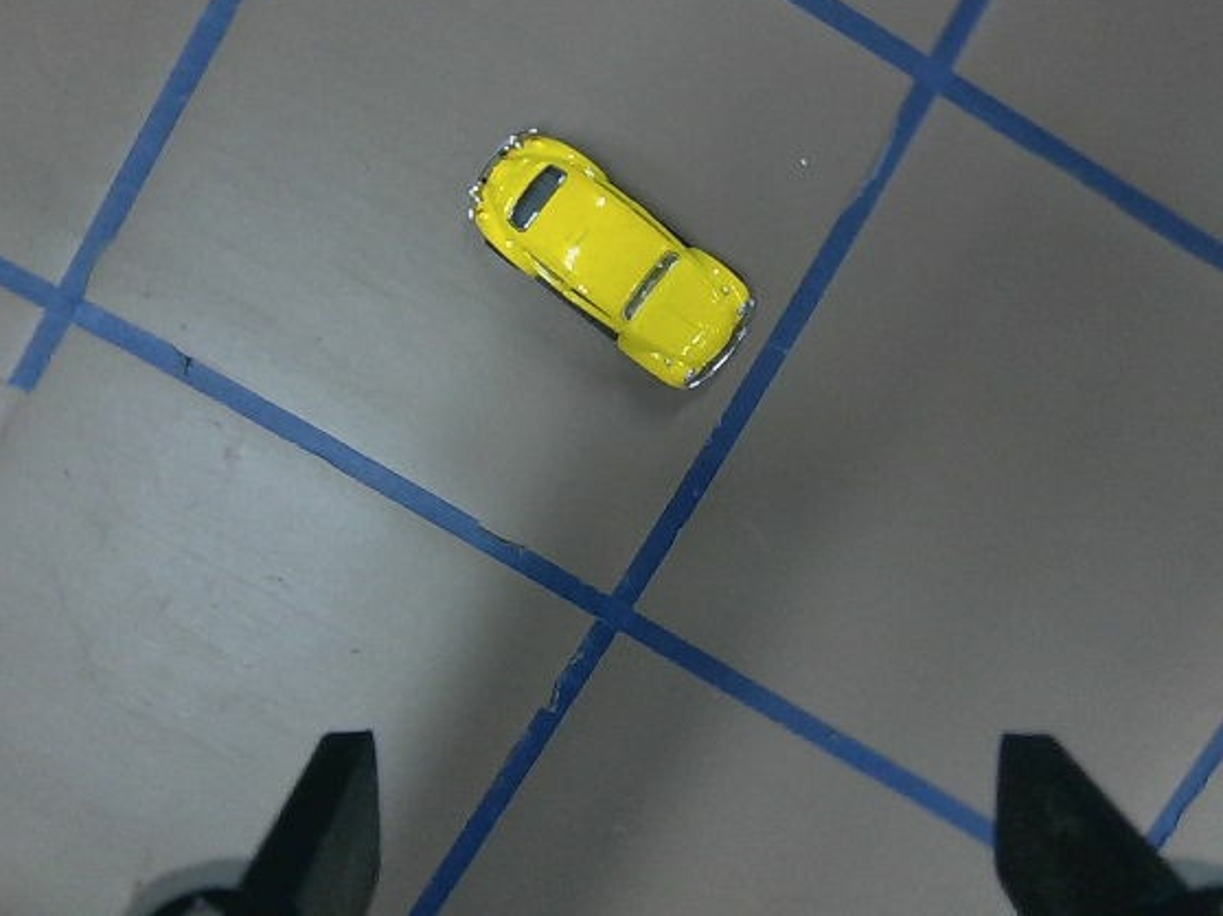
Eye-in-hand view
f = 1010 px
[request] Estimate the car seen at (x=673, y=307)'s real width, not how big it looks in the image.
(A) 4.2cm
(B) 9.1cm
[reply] (A)
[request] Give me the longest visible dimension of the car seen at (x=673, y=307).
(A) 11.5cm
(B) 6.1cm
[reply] (A)
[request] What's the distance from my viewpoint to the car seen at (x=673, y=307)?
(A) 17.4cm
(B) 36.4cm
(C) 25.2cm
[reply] (B)
